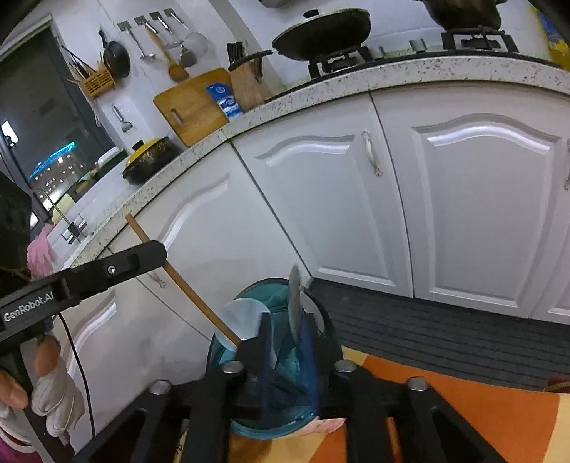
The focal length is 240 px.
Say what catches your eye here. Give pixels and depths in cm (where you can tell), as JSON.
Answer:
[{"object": "metal spoon", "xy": [295, 299]}, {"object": "blue translucent holder cup", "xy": [277, 422], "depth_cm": 12.3}, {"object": "stick", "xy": [181, 280]}, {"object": "dark floor mat", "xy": [454, 334], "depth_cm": 57.4}]

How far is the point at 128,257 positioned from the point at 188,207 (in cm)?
52.2

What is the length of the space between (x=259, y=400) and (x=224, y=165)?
0.69 metres

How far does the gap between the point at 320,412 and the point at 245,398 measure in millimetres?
25

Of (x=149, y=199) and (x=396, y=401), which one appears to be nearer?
(x=396, y=401)

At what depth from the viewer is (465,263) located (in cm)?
49.0

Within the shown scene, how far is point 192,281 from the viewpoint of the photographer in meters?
0.62

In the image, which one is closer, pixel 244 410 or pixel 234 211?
pixel 244 410

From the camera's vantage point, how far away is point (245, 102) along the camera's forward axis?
3.022 feet

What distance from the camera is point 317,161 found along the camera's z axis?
1.886 feet

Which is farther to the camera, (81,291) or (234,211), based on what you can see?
(234,211)

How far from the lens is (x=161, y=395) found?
54mm

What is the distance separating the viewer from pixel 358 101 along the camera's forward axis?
0.40 meters

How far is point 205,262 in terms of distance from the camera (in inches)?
25.73

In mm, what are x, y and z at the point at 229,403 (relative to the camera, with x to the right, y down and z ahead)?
(-17, 53, 58)

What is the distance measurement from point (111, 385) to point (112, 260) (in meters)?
0.62

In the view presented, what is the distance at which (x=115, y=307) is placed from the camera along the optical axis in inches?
17.96

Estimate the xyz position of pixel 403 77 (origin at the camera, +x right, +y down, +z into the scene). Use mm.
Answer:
(195, -266, 299)
